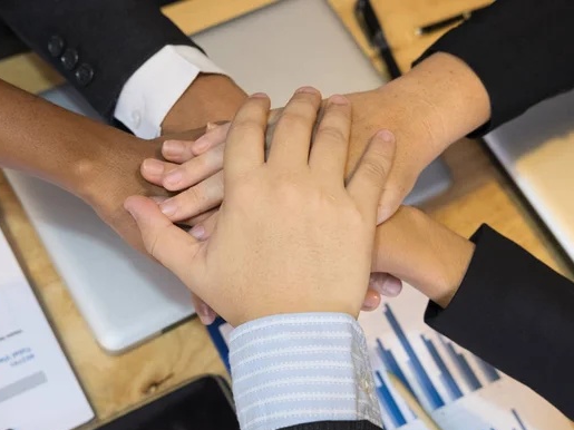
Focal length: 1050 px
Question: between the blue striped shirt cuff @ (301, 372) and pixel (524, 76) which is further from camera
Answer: pixel (524, 76)

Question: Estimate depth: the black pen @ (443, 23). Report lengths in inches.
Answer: 37.2 inches

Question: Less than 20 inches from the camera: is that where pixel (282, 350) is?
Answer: no

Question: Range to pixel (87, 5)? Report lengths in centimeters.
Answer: 85.7 centimeters

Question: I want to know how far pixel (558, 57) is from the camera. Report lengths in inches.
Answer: 32.3 inches

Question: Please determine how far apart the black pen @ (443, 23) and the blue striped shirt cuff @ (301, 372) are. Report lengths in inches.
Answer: 16.9 inches

